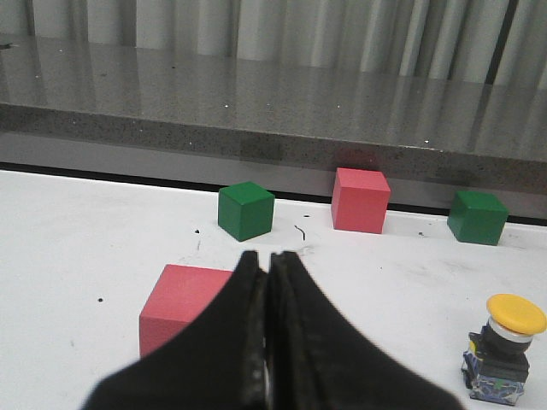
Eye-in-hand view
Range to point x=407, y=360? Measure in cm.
It's about 34.3 centimetres away.
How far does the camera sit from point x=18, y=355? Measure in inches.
12.2 inches, roughly.
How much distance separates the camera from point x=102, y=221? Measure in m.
Depth: 0.493 metres.
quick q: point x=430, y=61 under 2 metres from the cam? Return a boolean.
true
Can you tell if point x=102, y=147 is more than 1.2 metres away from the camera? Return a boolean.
false
